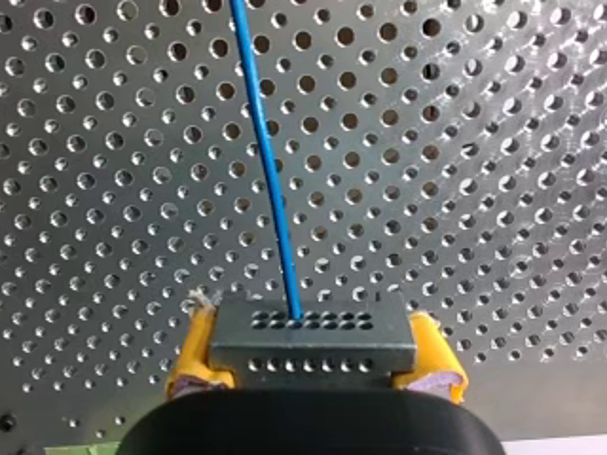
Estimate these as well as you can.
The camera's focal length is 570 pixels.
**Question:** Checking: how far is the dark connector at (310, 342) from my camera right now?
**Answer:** approximately 12.0 centimeters

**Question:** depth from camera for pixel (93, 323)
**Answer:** approximately 32.7 centimeters

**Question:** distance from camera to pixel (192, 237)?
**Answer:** approximately 30.5 centimeters

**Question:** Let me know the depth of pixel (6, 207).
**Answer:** approximately 30.1 centimeters

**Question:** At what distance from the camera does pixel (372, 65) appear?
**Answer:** approximately 26.8 centimeters

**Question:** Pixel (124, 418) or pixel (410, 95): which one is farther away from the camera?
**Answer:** pixel (124, 418)

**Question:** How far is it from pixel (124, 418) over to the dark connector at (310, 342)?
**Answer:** approximately 27.4 centimeters

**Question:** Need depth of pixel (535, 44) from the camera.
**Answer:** approximately 26.5 centimeters

